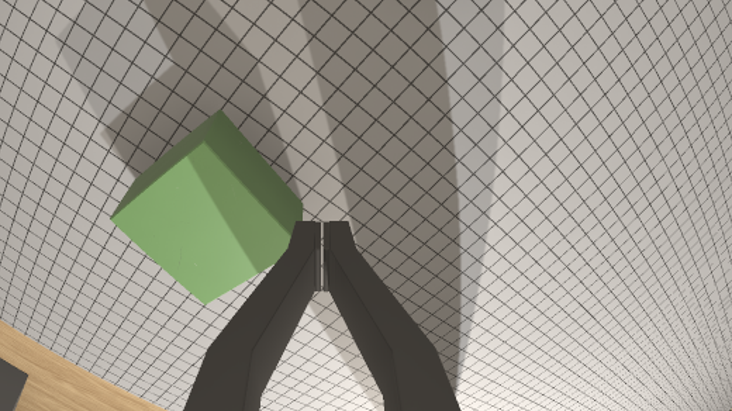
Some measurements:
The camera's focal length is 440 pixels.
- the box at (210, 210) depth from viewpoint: 224mm.
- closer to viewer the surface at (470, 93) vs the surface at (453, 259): The surface at (470, 93).
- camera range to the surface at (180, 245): 234mm.
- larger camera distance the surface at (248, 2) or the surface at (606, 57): The surface at (606, 57).
